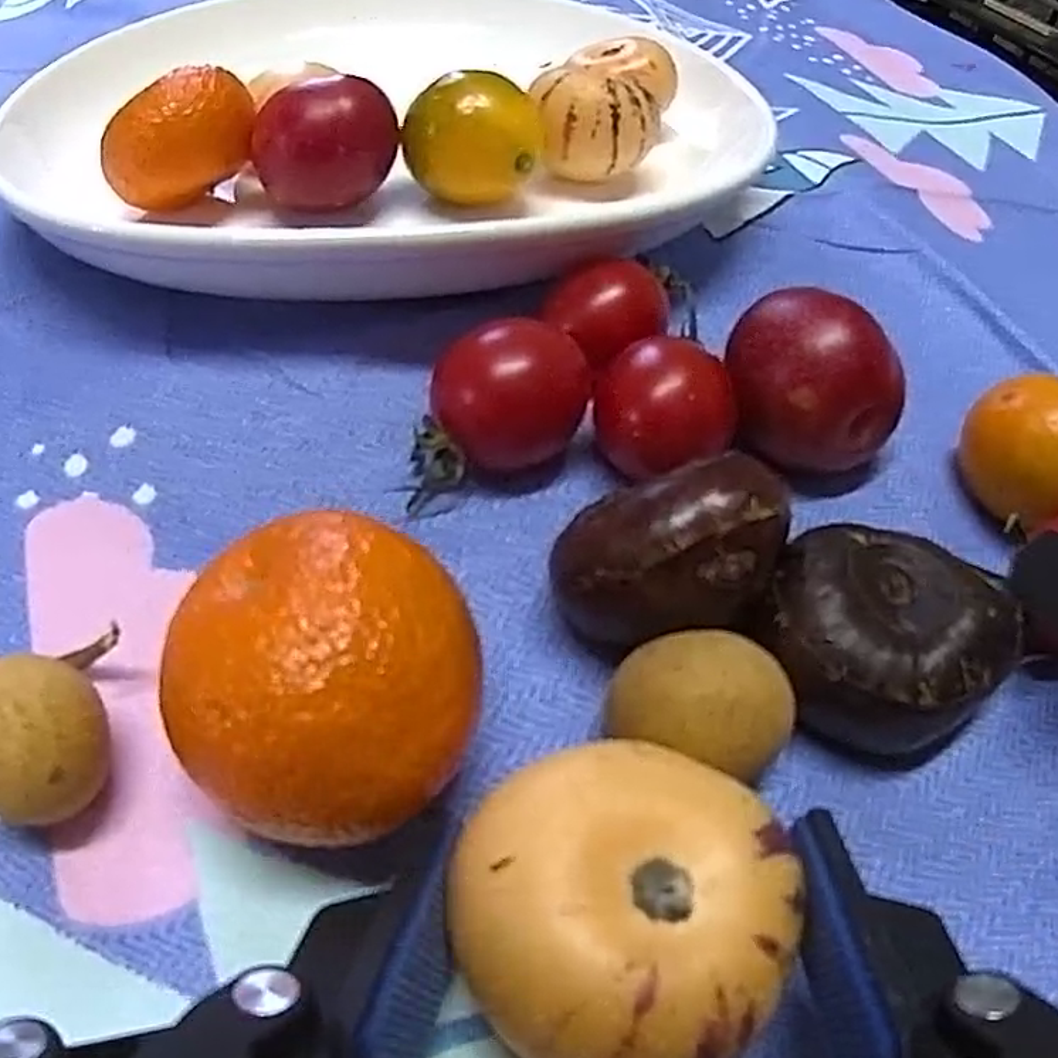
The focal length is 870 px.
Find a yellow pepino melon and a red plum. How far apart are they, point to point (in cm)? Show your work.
Yellow pepino melon: pixel (624, 938), depth ≈ 9.2 cm
Red plum: pixel (814, 377), depth ≈ 16.5 cm
Gap in the image plane ≈ 9.0 cm
Depth gap = 16.5 − 9.2 = 7.3 cm
Total distance = √(gap in the image plane² + depth gap²) = √(9.0² + 7.3²) = 11.6 cm
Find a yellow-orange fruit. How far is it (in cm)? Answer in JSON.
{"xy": [1037, 451], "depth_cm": 17.1}
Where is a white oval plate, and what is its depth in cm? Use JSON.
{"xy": [370, 267], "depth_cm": 16.5}
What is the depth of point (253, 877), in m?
0.115
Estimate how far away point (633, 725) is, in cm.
12.5
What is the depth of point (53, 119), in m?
0.208
